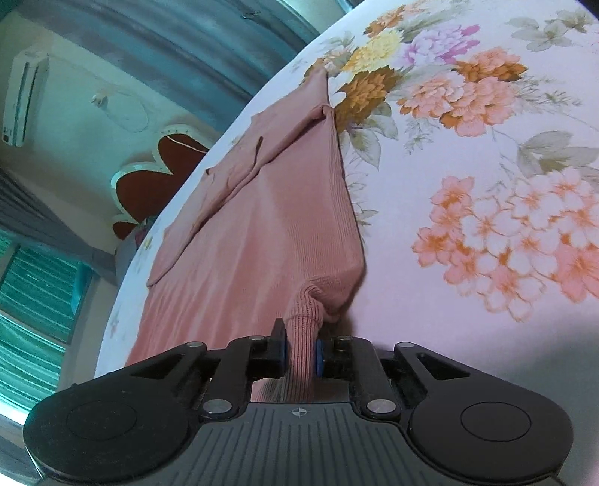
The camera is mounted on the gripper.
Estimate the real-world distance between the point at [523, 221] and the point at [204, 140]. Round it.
Estimated: 182 centimetres.
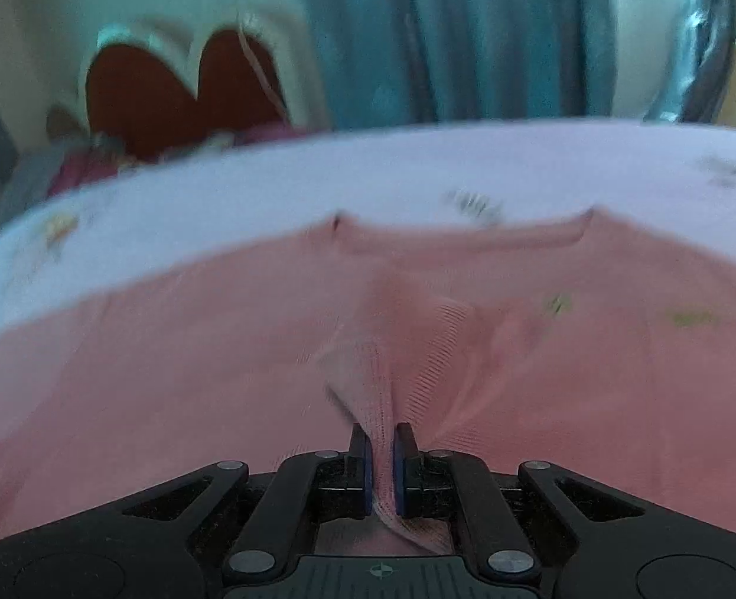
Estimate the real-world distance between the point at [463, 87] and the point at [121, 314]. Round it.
Estimated: 113 centimetres.
